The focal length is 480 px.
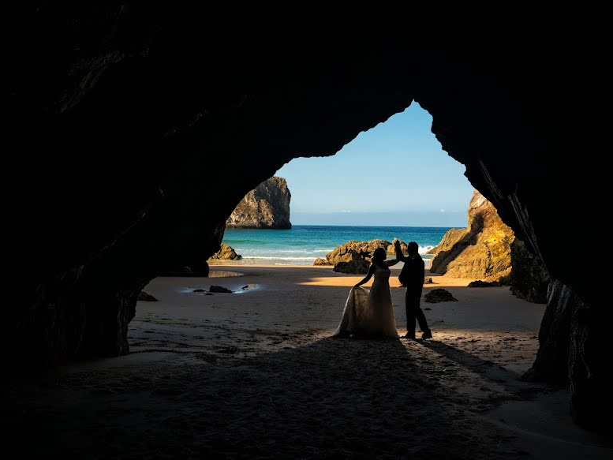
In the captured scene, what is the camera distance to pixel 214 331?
31.7ft

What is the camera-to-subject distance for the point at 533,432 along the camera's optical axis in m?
4.21

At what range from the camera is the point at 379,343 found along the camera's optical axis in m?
9.03

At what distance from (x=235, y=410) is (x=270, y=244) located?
6113cm

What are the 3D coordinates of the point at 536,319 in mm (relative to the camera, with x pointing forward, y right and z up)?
(11548, 5495, -2136)

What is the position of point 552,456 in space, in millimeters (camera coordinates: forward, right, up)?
(3662, 1869, -1720)

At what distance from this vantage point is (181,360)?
695 centimetres

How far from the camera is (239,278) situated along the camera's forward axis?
22981mm

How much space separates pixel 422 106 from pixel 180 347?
18.6 feet

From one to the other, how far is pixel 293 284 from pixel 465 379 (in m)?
14.1

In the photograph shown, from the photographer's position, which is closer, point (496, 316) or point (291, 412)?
point (291, 412)

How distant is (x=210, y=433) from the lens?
396cm

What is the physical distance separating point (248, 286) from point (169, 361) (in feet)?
40.1

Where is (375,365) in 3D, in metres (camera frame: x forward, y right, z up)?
(6.91, 0.99, -1.94)

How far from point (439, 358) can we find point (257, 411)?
391cm

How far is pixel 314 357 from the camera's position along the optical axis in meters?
7.42

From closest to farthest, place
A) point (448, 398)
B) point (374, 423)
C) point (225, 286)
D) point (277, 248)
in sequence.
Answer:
1. point (374, 423)
2. point (448, 398)
3. point (225, 286)
4. point (277, 248)

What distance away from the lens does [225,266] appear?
31552 millimetres

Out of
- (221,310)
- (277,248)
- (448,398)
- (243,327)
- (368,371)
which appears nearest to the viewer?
(448,398)

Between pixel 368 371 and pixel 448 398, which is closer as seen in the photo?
pixel 448 398

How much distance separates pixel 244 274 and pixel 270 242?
141ft

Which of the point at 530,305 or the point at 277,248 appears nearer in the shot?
the point at 530,305

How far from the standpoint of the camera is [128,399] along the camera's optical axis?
4870 mm
